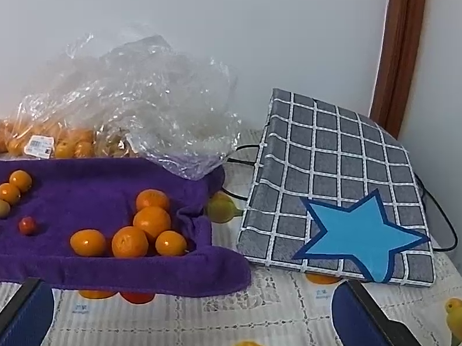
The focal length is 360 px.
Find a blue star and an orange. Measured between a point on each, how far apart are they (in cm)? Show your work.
Blue star: pixel (359, 234), depth ≈ 39.0 cm
Orange: pixel (129, 242), depth ≈ 36.8 cm
Gap in the image plane ≈ 26.3 cm
Depth gap = 39.0 - 36.8 = 2.2 cm
Straight-line distance = sqrt(gap in the image plane^2 + depth gap^2) = sqrt(26.3^2 + 2.2^2) = 26.4 cm
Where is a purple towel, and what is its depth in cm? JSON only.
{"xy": [74, 194], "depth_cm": 49.0}
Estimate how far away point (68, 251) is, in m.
0.392
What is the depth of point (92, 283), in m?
0.350
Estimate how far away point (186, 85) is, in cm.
50.0
